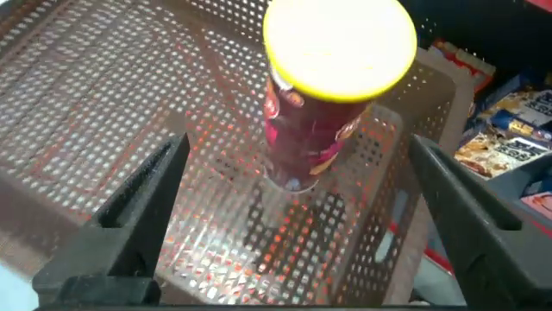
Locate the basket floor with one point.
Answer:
(104, 103)

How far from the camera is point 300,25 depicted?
12.1 cm

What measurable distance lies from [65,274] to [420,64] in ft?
1.048

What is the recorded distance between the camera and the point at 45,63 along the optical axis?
1.085 feet

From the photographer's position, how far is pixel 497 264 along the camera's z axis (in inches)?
2.74

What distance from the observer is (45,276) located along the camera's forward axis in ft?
0.209

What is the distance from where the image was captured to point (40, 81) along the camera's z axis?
0.324m

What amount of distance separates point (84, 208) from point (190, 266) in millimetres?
126

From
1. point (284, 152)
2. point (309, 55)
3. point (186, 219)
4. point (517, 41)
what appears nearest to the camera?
point (309, 55)

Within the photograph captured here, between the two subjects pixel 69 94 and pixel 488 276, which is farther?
pixel 69 94

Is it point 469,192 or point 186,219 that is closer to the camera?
point 469,192

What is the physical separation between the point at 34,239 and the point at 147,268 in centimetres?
20.0

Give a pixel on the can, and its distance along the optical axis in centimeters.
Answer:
(323, 112), 13.1 centimeters

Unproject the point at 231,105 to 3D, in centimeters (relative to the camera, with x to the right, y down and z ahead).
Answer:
(-5.1, -6.5, 33.6)

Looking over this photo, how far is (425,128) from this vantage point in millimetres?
292

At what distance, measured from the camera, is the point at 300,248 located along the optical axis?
11.17 inches

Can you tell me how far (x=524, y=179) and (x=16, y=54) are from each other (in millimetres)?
886

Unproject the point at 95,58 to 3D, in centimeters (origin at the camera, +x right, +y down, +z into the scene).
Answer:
(-21.7, -12.4, 34.0)

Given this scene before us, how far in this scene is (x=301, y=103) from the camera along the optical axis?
13.0cm
